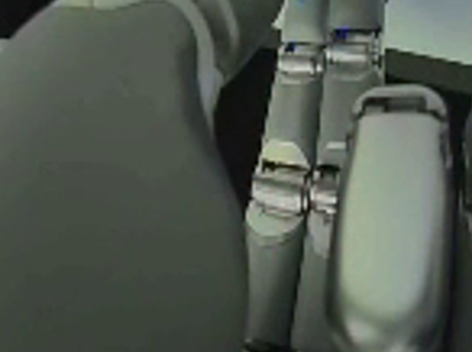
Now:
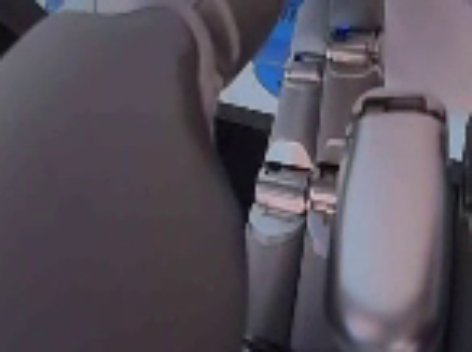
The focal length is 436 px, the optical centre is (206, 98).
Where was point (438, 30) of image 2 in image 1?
out of view
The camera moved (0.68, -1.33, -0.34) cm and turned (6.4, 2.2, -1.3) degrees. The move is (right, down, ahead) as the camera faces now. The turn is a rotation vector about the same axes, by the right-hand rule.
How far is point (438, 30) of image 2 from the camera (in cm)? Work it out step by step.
Match in image 1: out of view, so can't triangulate
Depth by eye ≈ 14.1 cm
